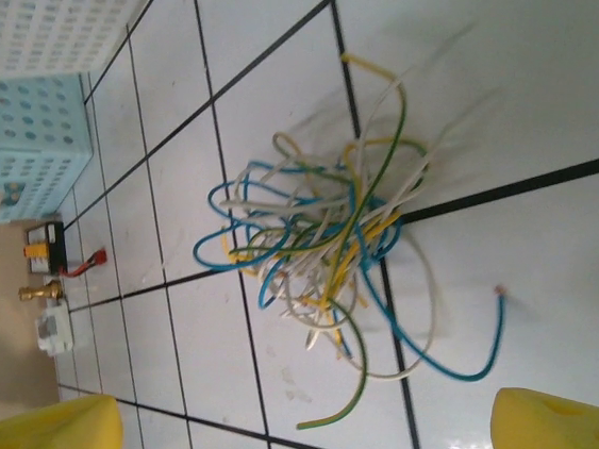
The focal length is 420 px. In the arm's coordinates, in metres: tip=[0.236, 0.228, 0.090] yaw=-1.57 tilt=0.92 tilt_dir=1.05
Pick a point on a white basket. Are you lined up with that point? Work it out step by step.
White basket: pixel (14, 37)
Where the gripper would land if lowered vertically: (473, 347)
Gap right in the image ≈ -0.264 m
Gap up in the image ≈ 0.175 m
Image right, in the arm's axes = (cos(yaw), sin(yaw)) = (cos(-1.57), sin(-1.57)) = (0.001, -1.000)
Image up, in the arm's axes = (-sin(yaw), cos(yaw)) = (1.000, 0.001)
Move = gap right * image right + gap up * image up = -0.264 * (0.001, -1.000) + 0.175 * (1.000, 0.001) = (0.175, 0.264) m
Goal = tip + move = (0.236, 0.228) + (0.175, 0.264) = (0.411, 0.492) m
Distance to move = sqrt(0.175^2 + 0.264^2) = 0.317 m
Lined up (within 0.02 m)? 0.317 >= 0.02, so no
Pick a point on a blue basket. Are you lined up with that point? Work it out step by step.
Blue basket: pixel (23, 127)
Where the gripper would land if lowered vertically: (473, 347)
Gap right in the image ≈ -0.372 m
Gap up in the image ≈ 0.143 m
Image right, in the arm's axes = (cos(yaw), sin(yaw)) = (cos(-1.57), sin(-1.57)) = (0.001, -1.000)
Image up, in the arm's axes = (-sin(yaw), cos(yaw)) = (1.000, 0.001)
Move = gap right * image right + gap up * image up = -0.372 * (0.001, -1.000) + 0.143 * (1.000, 0.001) = (0.143, 0.372) m
Goal = tip + move = (0.236, 0.228) + (0.143, 0.372) = (0.379, 0.600) m
Distance to move = sqrt(0.143^2 + 0.372^2) = 0.399 m
Lined up (within 0.02 m)? 0.399 >= 0.02, so no
